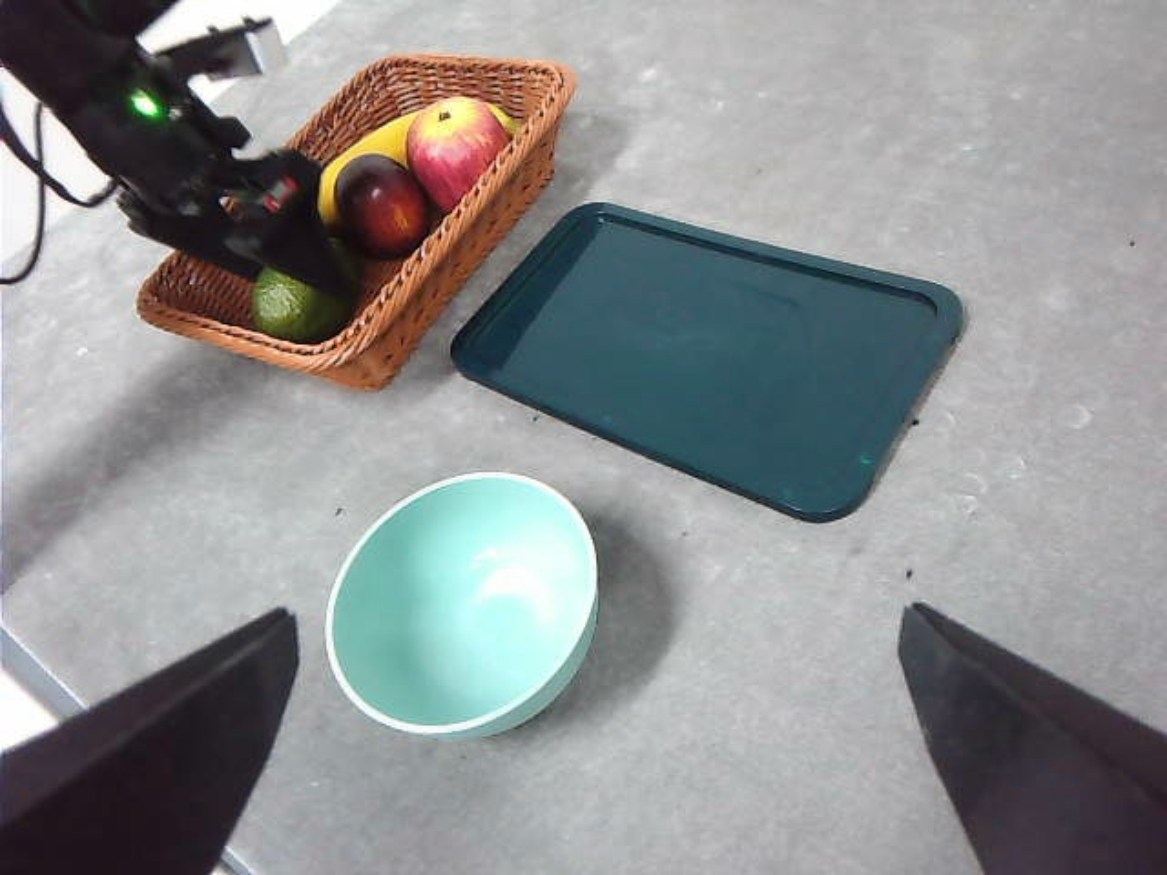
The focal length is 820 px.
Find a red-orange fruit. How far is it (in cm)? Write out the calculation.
Position in the image: (458, 150)
Opposite edges: (418, 181), (486, 103)
Size in pixels = sqrt((486 - 418)**2 + (181 - 103)**2) = 103 px
True size ~ 6.9 cm
Depth = focal length * true size / size in pixels = 820 * 6.9 / 103 = 54.9 cm
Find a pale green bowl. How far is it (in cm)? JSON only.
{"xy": [465, 604], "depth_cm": 40.1}
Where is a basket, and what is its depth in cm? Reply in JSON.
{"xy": [464, 208], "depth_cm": 50.6}
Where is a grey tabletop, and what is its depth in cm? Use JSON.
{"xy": [1131, 549], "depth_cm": 35.1}
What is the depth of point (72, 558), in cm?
48.9
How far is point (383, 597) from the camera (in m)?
0.38
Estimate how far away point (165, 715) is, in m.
0.09
